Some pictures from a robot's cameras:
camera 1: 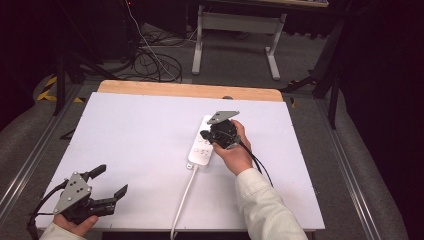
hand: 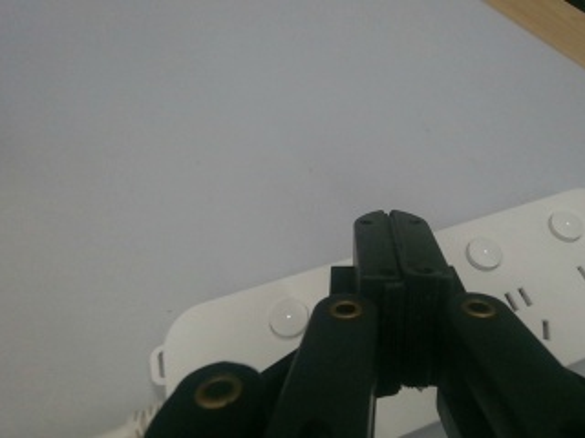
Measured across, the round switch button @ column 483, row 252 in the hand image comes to 1.5 cm.
